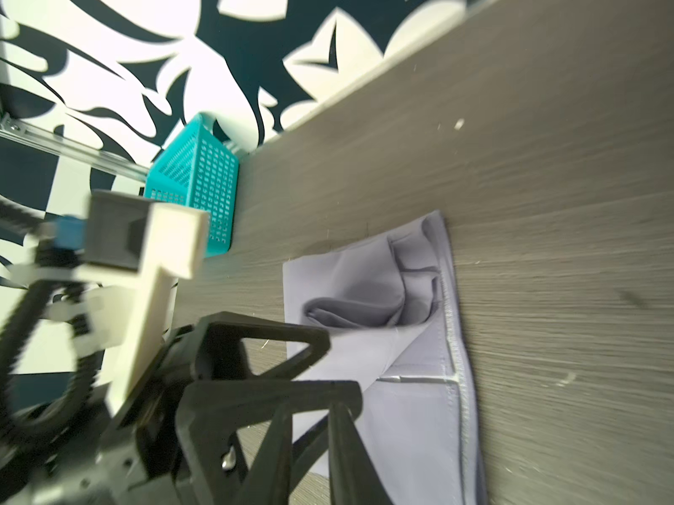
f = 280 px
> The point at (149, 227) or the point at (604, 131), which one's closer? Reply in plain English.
It looks like the point at (149, 227) is nearer.
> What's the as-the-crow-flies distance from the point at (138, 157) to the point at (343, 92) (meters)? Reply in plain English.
0.57 m or so.
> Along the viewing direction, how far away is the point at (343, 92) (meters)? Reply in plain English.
0.42 m from the camera.
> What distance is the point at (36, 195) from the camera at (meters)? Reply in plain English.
It's roughly 0.58 m from the lens.
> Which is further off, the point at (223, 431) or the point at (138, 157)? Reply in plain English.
The point at (138, 157).
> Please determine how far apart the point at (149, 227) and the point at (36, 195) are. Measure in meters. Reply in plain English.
Somewhere around 0.76 m.
